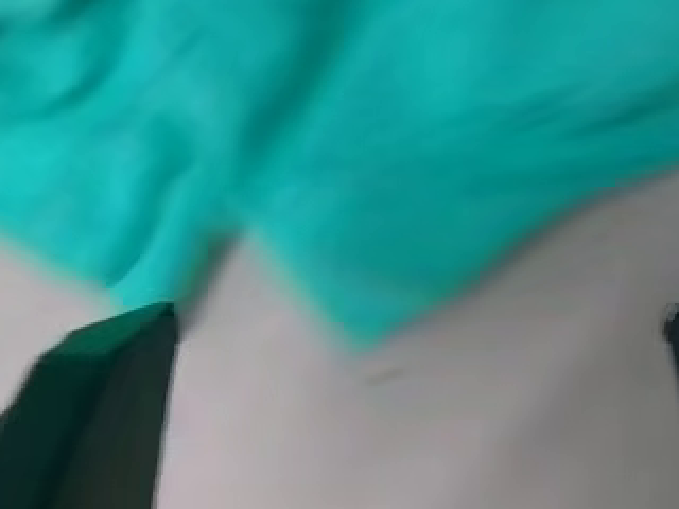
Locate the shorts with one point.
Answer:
(366, 32)

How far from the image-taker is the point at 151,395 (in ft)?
0.300

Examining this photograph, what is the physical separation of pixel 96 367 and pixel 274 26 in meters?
0.084

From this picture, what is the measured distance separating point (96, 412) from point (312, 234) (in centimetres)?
7.5

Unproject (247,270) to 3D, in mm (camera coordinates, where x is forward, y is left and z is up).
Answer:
(149, 16, -3)

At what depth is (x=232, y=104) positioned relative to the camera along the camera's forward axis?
0.150 m

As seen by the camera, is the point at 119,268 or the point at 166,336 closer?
the point at 166,336

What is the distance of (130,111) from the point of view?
17.0 centimetres

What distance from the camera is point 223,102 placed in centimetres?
15.1

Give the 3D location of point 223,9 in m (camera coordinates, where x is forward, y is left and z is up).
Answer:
(0.146, 0.020, 0.042)

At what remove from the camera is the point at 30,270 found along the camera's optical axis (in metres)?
0.184

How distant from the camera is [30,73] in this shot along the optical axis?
0.586 feet

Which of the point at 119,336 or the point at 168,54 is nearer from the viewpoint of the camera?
the point at 119,336

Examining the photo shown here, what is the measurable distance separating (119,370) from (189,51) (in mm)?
88

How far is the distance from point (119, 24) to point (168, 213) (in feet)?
0.131

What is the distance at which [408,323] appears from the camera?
134mm

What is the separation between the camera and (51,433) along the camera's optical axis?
0.069m

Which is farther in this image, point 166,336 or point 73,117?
point 73,117
